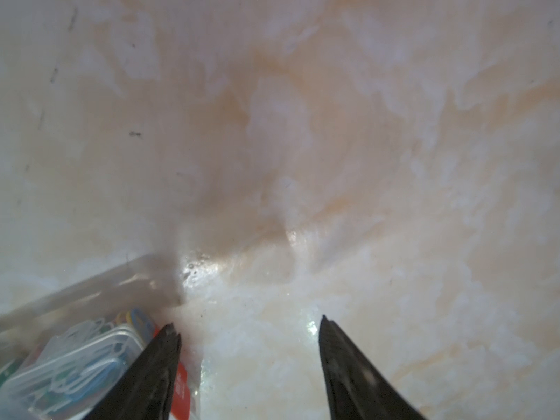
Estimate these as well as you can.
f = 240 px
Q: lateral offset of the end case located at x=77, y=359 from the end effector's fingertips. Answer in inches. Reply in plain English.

Best guess: 2.5 inches to the left.

